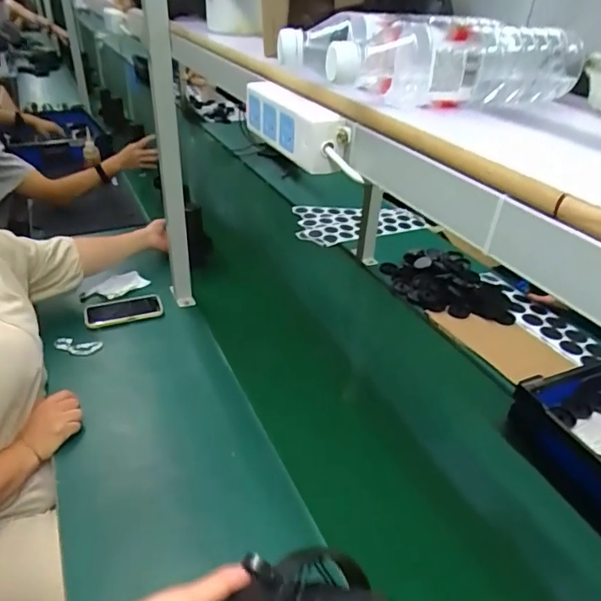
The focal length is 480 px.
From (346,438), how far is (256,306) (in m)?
0.48

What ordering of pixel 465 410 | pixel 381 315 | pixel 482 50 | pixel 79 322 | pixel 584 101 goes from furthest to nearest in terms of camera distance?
pixel 381 315, pixel 79 322, pixel 465 410, pixel 584 101, pixel 482 50

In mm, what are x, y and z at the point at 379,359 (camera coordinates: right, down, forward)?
(200, 148, 1219)

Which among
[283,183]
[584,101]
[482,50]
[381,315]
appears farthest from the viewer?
[283,183]

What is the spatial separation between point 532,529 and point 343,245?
89.5 cm

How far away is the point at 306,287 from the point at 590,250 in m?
0.79

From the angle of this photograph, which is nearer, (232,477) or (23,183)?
(232,477)

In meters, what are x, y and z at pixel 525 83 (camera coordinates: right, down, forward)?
(0.189, -0.183, 0.407)

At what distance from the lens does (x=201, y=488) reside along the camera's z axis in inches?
33.07

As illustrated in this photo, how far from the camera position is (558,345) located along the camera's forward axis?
1122 mm

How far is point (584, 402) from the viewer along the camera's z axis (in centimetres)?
96.7

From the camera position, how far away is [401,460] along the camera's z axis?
99.0cm

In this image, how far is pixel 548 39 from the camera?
403mm

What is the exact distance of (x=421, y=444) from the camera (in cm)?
99.2

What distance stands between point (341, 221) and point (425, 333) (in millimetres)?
595

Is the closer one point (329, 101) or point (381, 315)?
point (329, 101)

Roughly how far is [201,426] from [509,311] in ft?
2.61

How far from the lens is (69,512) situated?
822mm

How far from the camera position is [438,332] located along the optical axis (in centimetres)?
114.3

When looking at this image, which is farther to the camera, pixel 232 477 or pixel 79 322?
pixel 79 322

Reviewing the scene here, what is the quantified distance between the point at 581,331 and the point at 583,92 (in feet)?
2.73

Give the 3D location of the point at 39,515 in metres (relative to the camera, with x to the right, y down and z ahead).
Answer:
(-0.435, 0.359, 0.805)

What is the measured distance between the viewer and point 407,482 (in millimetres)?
953
